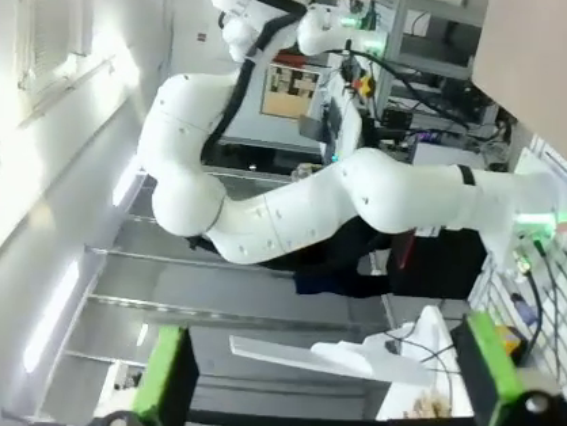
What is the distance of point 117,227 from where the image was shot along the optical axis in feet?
12.87

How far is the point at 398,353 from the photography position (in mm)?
1112

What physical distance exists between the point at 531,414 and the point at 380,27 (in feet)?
7.40

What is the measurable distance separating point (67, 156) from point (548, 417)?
3.35m

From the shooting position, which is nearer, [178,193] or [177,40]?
[178,193]

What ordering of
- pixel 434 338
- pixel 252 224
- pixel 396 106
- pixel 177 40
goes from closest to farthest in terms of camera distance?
pixel 252 224 < pixel 434 338 < pixel 396 106 < pixel 177 40

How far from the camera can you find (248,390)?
122.12 inches

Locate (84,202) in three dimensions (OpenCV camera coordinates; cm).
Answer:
(-146.7, -6.6, 340.4)

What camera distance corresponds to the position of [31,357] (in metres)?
2.63

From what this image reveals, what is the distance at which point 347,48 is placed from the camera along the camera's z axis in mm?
2067

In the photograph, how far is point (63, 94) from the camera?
281.5cm

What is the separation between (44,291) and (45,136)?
0.97m

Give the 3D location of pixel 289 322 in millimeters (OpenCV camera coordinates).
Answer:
(42, 812, 3571)

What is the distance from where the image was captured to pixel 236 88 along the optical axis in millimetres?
823

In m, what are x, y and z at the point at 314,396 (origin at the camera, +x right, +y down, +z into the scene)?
(0.202, 1.260, 3.183)

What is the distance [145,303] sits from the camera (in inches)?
133.06

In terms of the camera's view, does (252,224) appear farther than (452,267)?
No

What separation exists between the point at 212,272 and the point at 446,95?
7.451ft

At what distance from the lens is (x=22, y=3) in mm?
2102

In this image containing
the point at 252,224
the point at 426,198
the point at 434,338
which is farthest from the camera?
the point at 434,338

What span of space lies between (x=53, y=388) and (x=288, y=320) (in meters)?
1.75

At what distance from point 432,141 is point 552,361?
1666mm

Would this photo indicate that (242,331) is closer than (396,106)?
No
